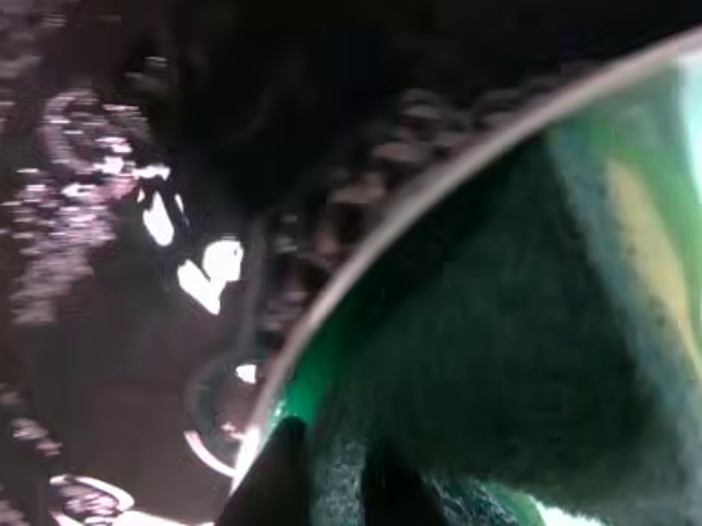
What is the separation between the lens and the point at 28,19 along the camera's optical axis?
7.4cm

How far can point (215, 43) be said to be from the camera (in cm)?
7.8

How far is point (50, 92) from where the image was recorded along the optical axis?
0.257ft

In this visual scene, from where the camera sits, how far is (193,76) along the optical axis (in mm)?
80

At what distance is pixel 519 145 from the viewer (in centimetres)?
9.3

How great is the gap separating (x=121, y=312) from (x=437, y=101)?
6.1 centimetres

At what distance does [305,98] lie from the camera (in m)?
0.09

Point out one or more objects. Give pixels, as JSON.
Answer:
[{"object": "dark green sponge", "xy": [528, 367]}]

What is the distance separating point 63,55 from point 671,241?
0.334 feet

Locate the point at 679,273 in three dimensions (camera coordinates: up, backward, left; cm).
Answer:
(-0.2, -11.0, -5.9)

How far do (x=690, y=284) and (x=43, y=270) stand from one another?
112mm

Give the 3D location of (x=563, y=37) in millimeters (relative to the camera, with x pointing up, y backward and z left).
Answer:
(32, -84, -30)

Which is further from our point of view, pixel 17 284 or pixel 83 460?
pixel 83 460

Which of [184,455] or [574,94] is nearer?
[574,94]

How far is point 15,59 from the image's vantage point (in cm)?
7.6

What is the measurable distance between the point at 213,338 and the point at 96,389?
0.02 metres

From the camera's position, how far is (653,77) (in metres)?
0.09
